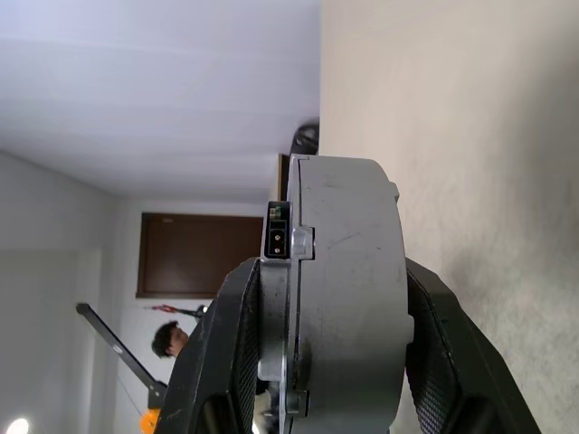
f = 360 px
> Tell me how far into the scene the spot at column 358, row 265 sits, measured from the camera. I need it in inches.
about 3.0 in
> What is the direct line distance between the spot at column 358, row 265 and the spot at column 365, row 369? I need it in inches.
about 0.8 in
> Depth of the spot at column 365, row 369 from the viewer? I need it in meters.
about 0.073 m
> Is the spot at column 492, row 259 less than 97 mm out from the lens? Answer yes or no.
no
